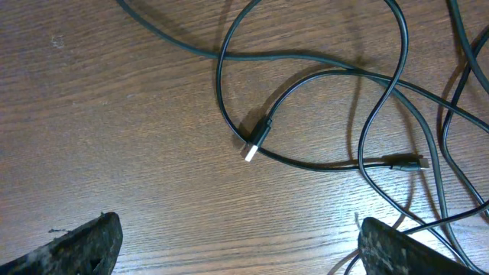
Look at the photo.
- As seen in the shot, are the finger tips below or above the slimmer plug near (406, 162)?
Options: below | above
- below
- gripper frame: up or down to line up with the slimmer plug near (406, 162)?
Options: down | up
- down
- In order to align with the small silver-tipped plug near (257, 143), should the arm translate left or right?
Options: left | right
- right
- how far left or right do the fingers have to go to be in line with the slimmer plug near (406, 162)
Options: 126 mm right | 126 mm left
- 126 mm right
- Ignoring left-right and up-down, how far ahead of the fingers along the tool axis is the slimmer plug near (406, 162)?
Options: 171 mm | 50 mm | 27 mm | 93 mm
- 93 mm
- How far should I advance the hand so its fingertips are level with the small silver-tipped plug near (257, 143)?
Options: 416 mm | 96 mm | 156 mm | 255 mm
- 96 mm
